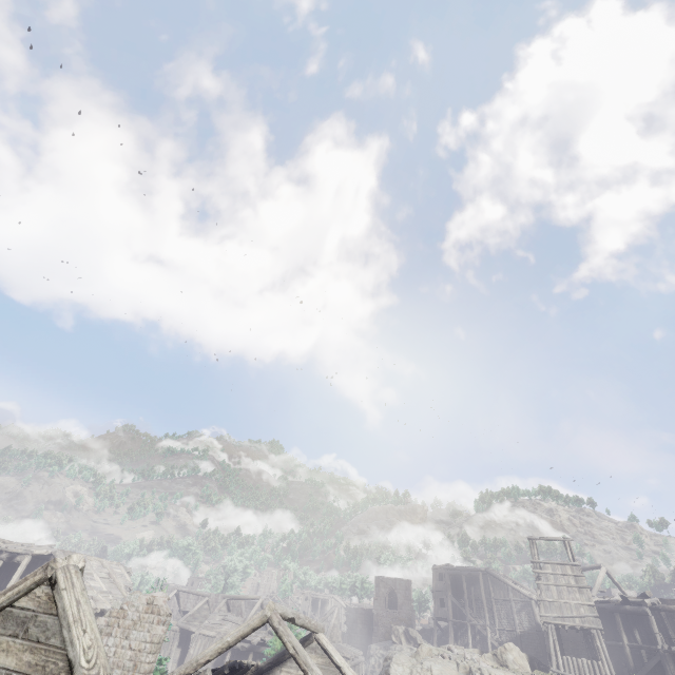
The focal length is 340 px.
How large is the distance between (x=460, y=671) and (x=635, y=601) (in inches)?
693

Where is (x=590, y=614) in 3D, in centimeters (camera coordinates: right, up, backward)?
(1790, -1962, -2392)

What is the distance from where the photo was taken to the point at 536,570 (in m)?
26.8

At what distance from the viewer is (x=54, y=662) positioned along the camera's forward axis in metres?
5.17

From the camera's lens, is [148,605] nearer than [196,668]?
No

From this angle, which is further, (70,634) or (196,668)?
(196,668)

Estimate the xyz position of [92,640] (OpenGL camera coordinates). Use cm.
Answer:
(-385, -476, -530)

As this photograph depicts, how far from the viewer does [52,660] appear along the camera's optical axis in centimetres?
520

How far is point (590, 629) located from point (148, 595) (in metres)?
29.1

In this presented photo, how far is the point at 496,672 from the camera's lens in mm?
19719

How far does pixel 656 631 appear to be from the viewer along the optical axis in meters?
25.2

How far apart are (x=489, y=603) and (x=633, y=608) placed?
20.3 metres

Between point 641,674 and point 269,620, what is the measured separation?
31.1 m

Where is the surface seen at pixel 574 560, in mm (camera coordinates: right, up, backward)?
(18569, -17494, -26469)

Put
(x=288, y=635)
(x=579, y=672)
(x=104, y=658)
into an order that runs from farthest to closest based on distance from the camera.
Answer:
(x=579, y=672), (x=288, y=635), (x=104, y=658)

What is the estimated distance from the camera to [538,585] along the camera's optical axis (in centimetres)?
2630

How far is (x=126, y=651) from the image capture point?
1400cm

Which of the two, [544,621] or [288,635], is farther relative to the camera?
[544,621]

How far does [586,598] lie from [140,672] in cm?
2888

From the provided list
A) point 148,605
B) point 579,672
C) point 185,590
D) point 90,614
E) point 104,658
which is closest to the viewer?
point 104,658

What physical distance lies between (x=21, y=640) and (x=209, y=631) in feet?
135

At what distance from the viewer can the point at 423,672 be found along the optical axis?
2138 centimetres

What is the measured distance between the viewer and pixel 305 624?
14.6m
